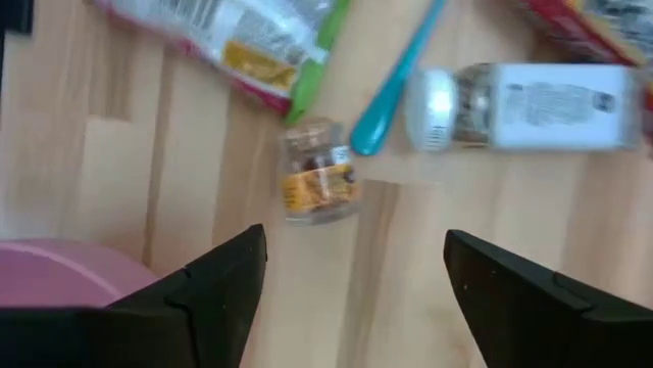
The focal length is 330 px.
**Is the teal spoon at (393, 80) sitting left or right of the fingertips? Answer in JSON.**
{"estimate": "right"}

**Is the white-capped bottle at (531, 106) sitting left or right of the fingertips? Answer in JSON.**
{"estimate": "right"}

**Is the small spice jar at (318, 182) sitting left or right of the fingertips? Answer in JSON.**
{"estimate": "left"}

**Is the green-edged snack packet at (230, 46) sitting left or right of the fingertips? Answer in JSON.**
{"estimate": "left"}

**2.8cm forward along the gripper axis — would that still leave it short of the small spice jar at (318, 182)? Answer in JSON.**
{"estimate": true}

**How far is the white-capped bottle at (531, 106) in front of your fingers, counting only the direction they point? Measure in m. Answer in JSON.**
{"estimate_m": 0.07}

